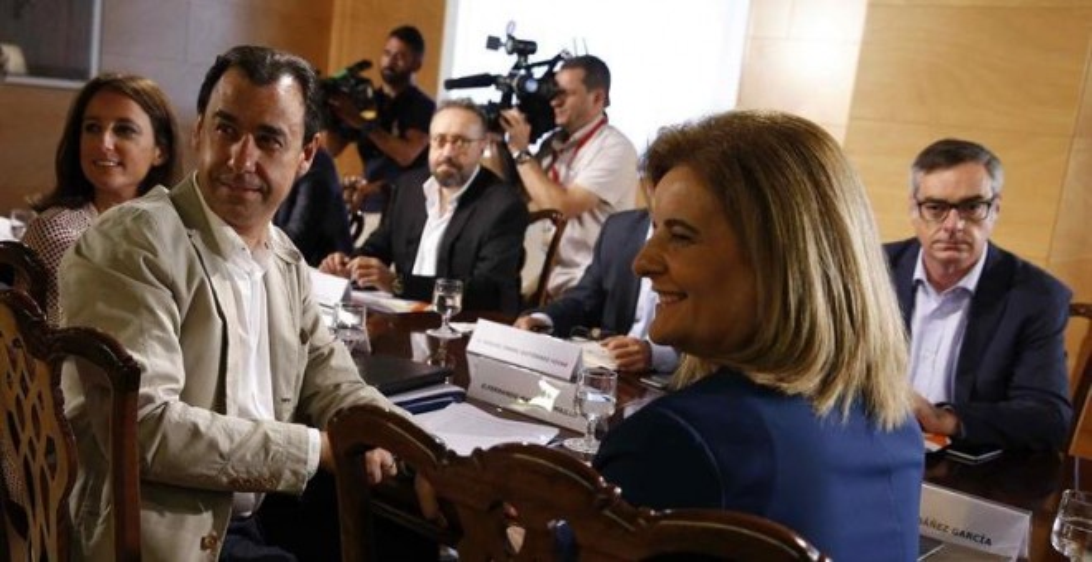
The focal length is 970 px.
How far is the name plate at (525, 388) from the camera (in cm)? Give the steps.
Edge pixels: (468, 382), (583, 418)
Physical size ≈ 22.5 cm
Size in the image = √((583 - 468)² + (418 - 382)²) = 121 px
Distance = focal length × physical size / size in the image = 970 × 22.5 / 121 = 180.4 cm
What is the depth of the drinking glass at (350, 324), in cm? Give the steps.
Edge pixels: (349, 302), (354, 352)
Physical size ≈ 10.5 cm
Size in the image = √((354 - 349)² + (352 - 302)²) = 50 px
Distance = focal length × physical size / size in the image = 970 × 10.5 / 50 = 203.7 cm
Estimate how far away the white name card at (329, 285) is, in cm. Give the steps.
Edge pixels: (309, 275), (349, 288)
Physical size ≈ 10.0 cm
Size in the image = √((349 - 309)² + (288 - 275)²) = 42 px
Distance = focal length × physical size / size in the image = 970 × 10.0 / 42 = 231.0 cm
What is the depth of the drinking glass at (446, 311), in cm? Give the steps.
Edge pixels: (450, 279), (443, 338)
Physical size ≈ 14.5 cm
Size in the image = √((450 - 443)² + (338 - 279)²) = 59 px
Distance = focal length × physical size / size in the image = 970 × 14.5 / 59 = 238.4 cm
